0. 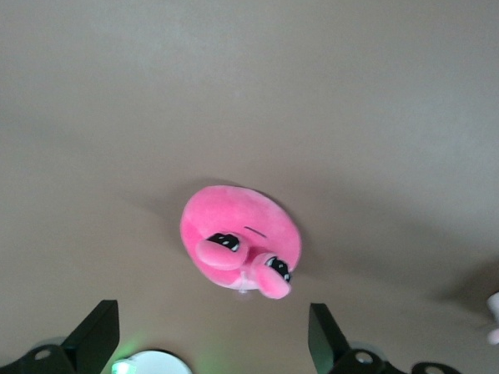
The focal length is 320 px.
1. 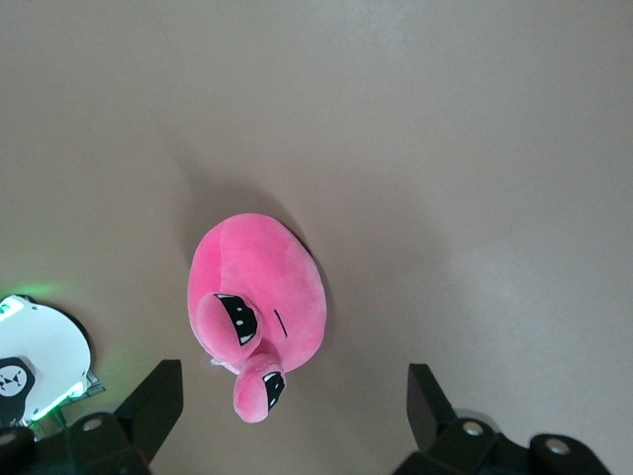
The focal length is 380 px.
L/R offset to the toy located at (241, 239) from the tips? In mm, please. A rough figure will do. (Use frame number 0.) right: 19
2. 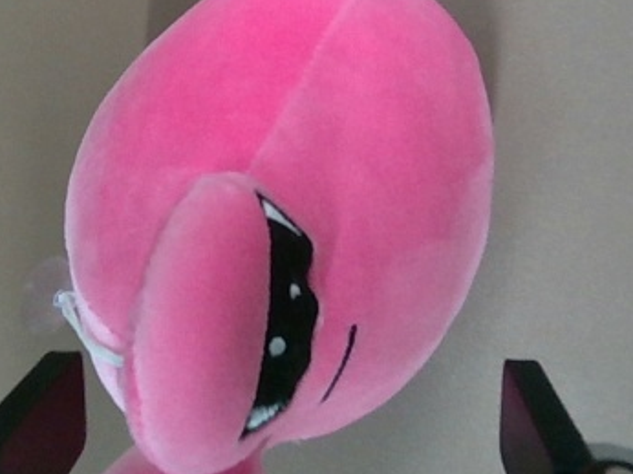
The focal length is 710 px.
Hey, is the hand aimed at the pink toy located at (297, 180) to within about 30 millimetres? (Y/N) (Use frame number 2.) N
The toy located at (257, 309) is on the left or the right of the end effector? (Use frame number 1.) left
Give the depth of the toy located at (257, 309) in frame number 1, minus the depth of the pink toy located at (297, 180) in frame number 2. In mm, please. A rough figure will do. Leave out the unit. 178
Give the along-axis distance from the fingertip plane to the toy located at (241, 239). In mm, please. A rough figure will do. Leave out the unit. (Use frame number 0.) 245
